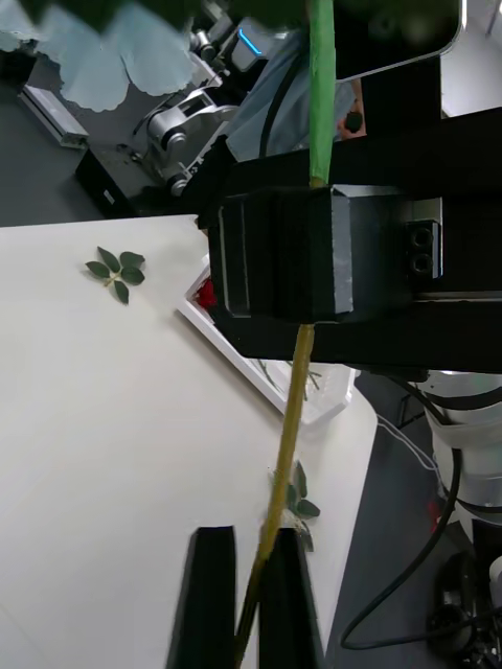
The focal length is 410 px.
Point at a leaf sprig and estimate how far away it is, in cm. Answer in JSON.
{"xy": [128, 268], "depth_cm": 73.1}
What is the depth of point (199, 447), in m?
0.59
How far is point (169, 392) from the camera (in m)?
0.62
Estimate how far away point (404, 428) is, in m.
3.01
